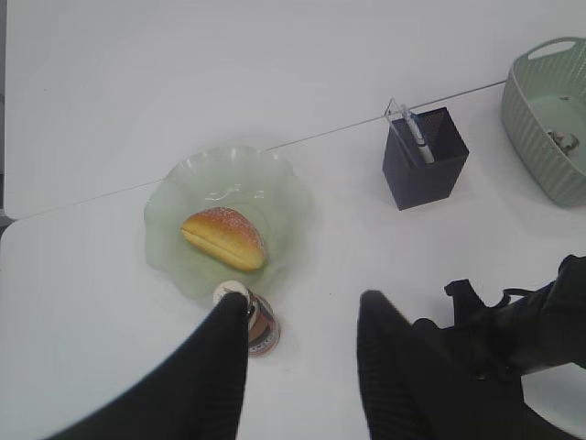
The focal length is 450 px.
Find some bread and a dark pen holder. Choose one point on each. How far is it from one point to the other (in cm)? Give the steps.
Bread: at (223, 239), depth ~ 54.8 cm
Dark pen holder: at (419, 162), depth ~ 54.4 cm
Difference across the image ~ 25.5 cm
Depth difference = 54.8 - 54.4 = 0.4 cm
Total distance = sqrt(difference across the image**2 + depth difference**2) = sqrt(25.5**2 + 0.4**2) = 25.5 cm
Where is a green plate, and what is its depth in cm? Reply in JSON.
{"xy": [276, 183], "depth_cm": 61.5}
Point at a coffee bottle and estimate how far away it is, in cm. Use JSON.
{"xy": [261, 330], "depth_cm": 46.1}
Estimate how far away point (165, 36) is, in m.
0.810
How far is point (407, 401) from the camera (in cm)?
7.6
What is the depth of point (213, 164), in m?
0.623
